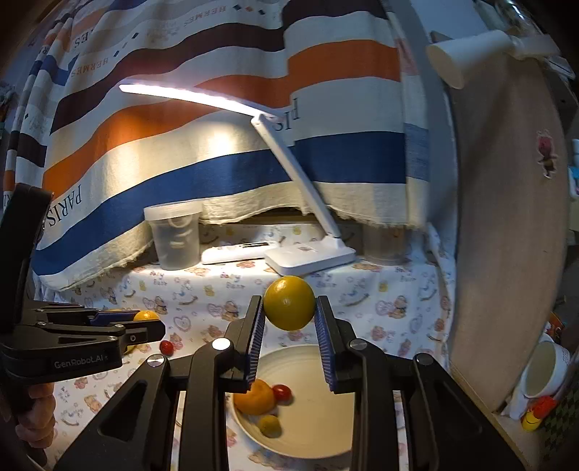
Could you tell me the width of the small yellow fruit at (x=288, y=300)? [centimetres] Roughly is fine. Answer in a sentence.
The small yellow fruit at (x=288, y=300) measures 3cm across.
